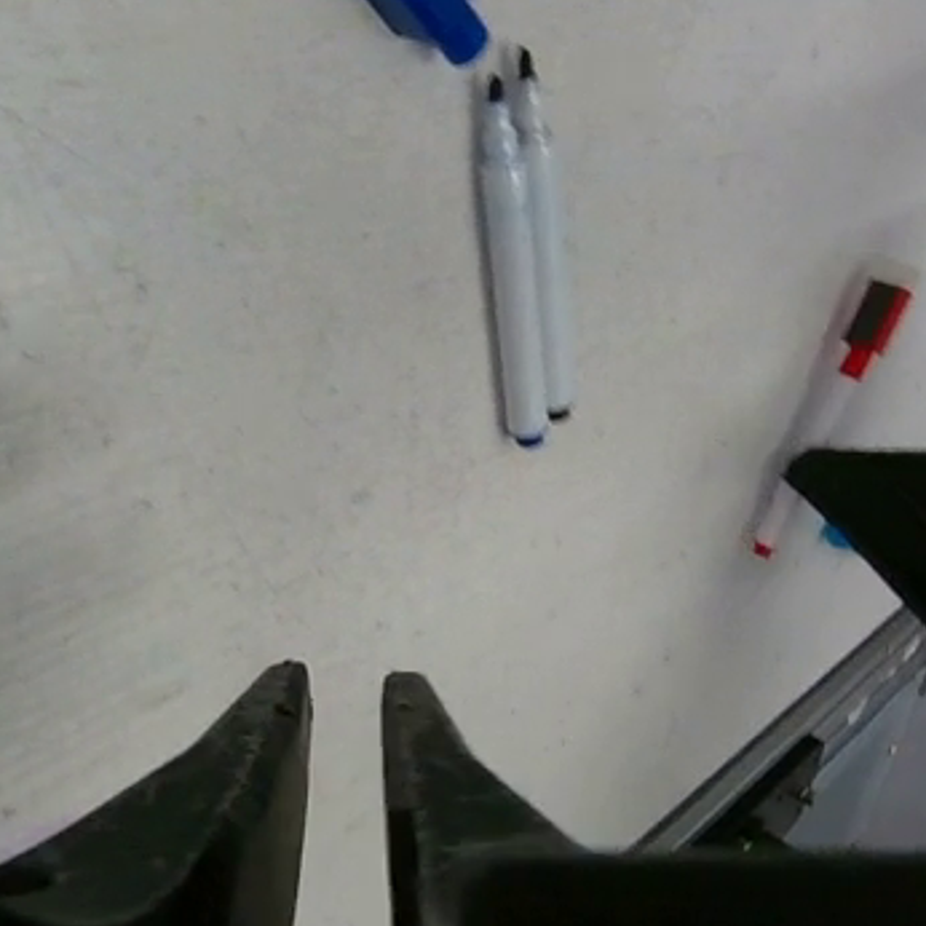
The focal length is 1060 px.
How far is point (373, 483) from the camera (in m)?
0.232
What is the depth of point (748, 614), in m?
0.440
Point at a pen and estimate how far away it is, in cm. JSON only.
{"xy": [499, 143], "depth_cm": 20.8}
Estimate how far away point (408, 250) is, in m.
0.209
